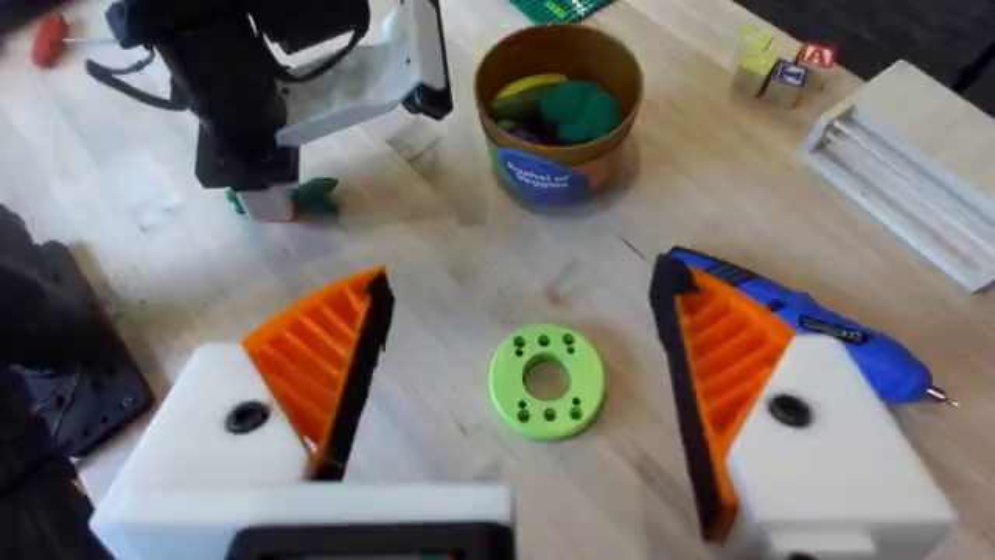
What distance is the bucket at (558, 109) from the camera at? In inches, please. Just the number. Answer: 18.1
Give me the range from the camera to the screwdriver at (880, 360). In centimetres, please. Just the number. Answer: 40.6
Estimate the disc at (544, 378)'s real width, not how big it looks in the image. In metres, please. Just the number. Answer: 0.086
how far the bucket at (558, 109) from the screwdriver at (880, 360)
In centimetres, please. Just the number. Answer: 30.2
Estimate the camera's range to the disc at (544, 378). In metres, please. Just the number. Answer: 0.447
